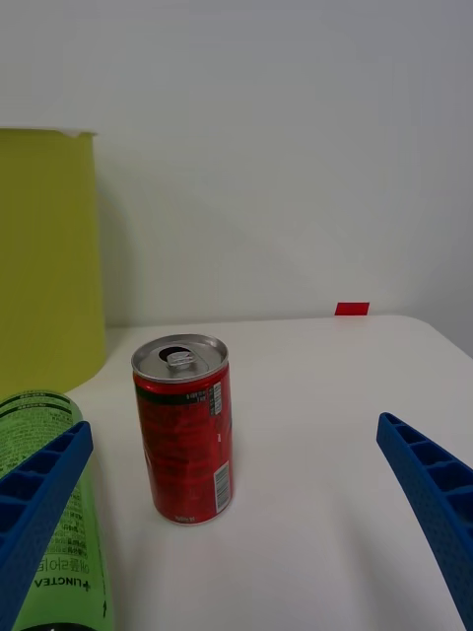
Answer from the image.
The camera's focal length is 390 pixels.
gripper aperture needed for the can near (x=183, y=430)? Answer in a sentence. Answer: To grasp the can near (x=183, y=430), the gripper must open about 50 mm.
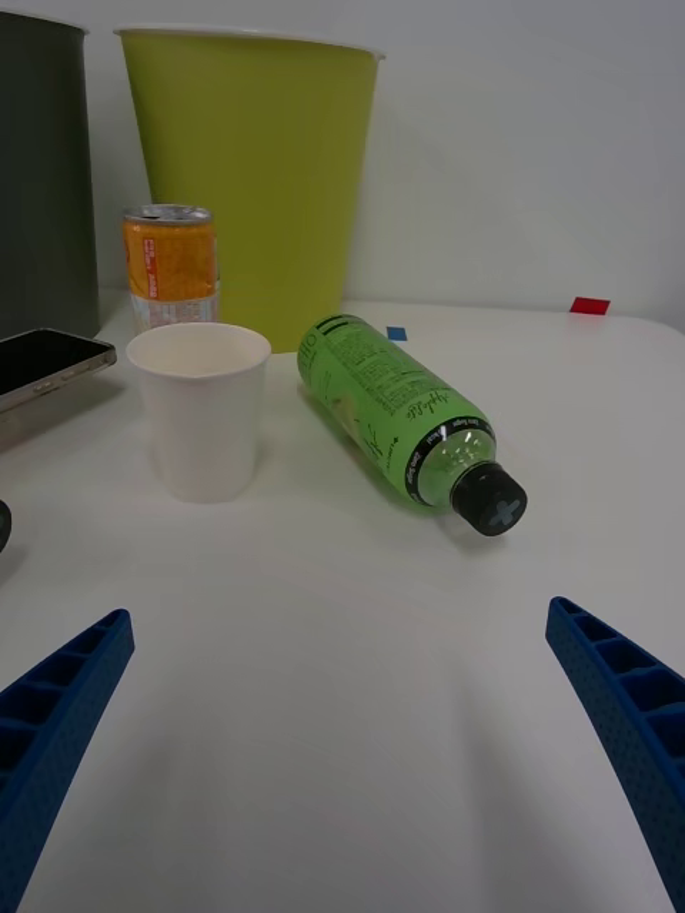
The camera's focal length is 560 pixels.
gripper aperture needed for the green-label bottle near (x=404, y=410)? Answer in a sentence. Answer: To grasp the green-label bottle near (x=404, y=410), the gripper must open about 62 mm.
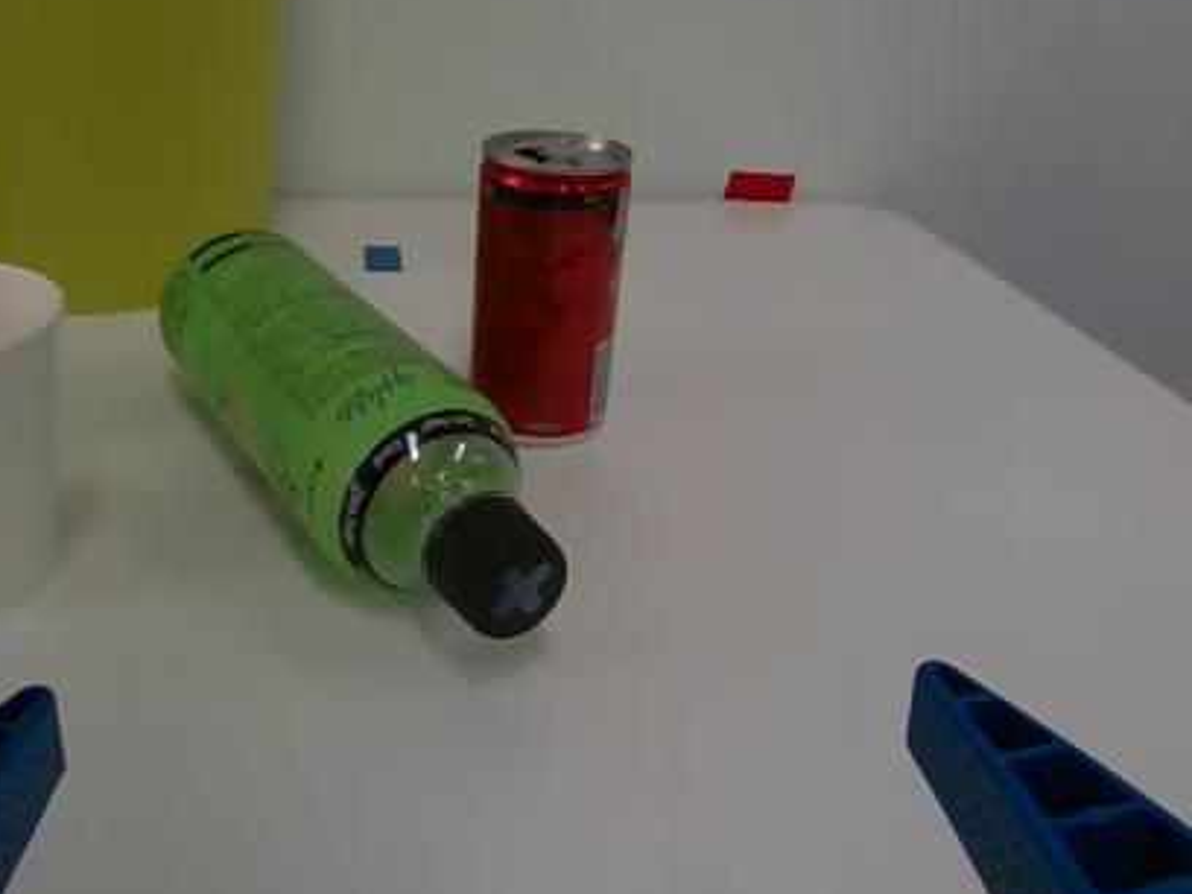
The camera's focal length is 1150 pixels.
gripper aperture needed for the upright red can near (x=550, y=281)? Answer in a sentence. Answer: To grasp the upright red can near (x=550, y=281), the gripper must open about 50 mm.
